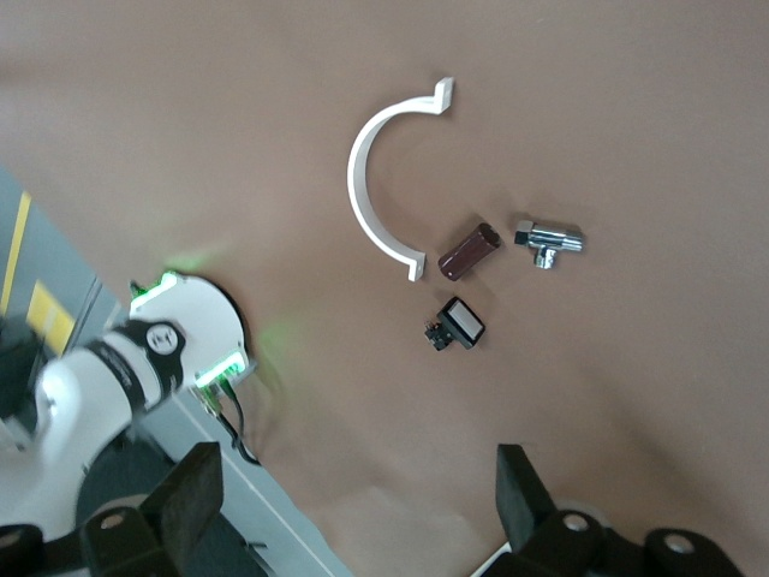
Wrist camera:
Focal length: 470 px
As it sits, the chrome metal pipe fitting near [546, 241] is 17 millimeters tall.
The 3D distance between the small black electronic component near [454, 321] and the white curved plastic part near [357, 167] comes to 189 millimeters.
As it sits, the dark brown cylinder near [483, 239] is 24 millimeters tall.
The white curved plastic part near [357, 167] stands 21 millimeters high.
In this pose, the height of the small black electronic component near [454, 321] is 32 millimeters.
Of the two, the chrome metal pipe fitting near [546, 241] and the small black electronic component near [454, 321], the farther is the small black electronic component.
